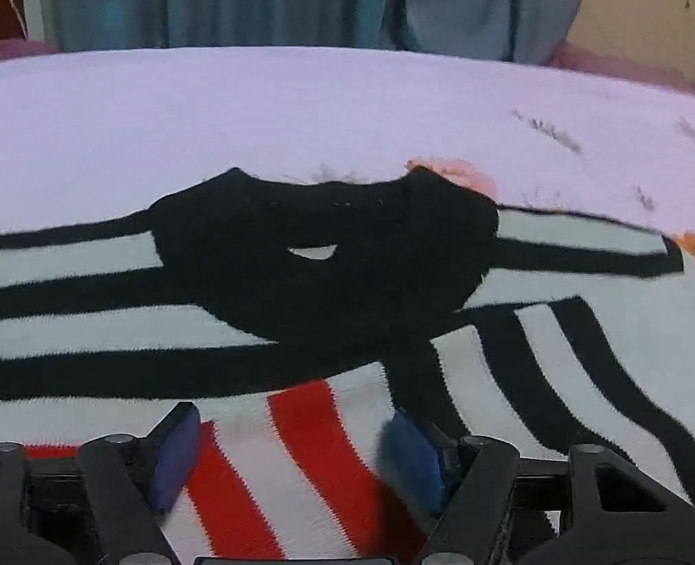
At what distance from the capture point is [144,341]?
0.168 meters

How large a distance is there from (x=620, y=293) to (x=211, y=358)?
0.600 ft

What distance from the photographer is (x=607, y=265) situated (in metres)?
0.234

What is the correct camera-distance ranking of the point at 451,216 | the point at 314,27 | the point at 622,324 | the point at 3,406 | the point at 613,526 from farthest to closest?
1. the point at 314,27
2. the point at 451,216
3. the point at 622,324
4. the point at 3,406
5. the point at 613,526

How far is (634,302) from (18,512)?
0.243 metres

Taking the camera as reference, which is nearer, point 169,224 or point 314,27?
point 169,224

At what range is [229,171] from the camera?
0.241 metres

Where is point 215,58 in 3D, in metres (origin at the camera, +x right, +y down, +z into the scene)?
(-0.101, -0.177, 0.373)

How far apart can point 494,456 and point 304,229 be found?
5.69 inches

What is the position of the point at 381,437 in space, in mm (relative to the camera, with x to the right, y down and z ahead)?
(11, 47, 153)

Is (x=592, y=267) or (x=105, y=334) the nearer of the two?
(x=105, y=334)

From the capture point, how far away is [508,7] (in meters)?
1.290

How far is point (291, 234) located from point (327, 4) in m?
1.305

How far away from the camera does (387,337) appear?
184 mm

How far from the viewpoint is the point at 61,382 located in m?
0.149

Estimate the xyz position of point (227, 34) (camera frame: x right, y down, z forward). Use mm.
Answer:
(-315, -685, 1279)

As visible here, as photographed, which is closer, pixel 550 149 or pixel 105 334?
pixel 105 334

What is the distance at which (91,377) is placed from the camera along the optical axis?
0.502 feet

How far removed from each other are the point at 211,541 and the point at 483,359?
0.111 meters

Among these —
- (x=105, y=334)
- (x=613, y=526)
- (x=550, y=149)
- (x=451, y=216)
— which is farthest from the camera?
(x=550, y=149)

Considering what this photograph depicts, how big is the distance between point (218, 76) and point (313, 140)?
0.378ft

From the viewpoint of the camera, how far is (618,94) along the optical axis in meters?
0.449

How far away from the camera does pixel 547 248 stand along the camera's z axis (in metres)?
0.237
